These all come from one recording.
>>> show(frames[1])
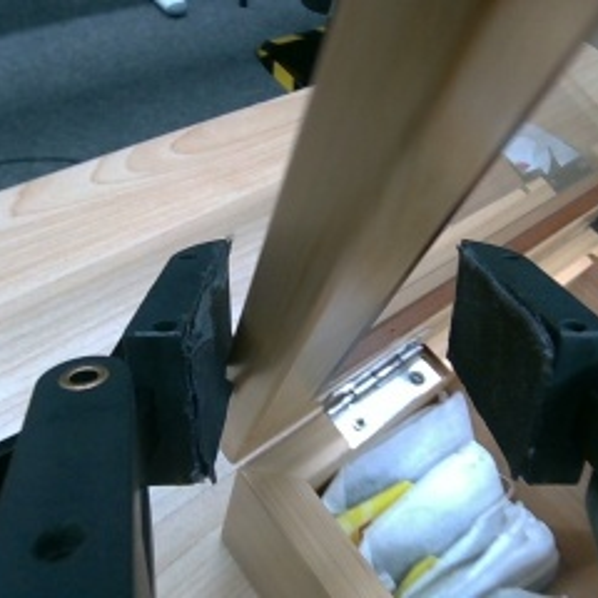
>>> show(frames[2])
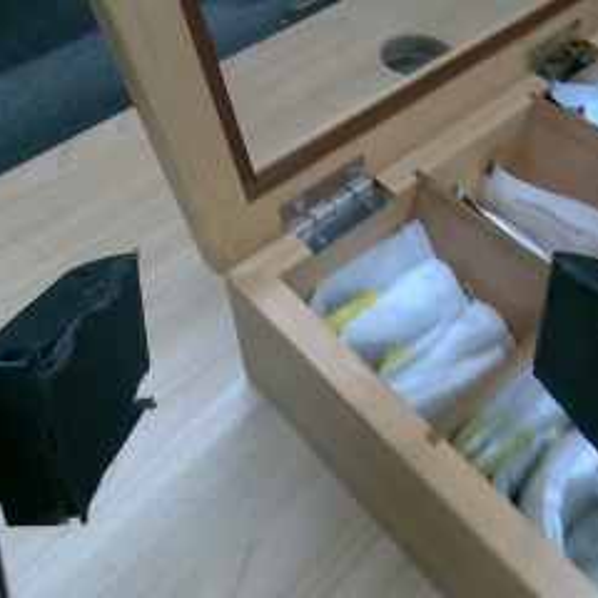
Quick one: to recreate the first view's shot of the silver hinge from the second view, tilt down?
no
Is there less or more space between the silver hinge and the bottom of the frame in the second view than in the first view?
more
